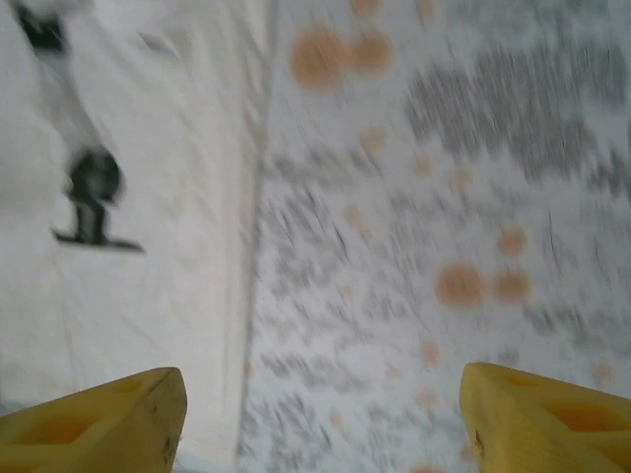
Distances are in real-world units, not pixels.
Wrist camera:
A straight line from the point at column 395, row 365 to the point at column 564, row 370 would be 0.141m long.
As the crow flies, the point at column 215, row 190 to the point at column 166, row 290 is 0.116m.
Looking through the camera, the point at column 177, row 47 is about 0.324m away.
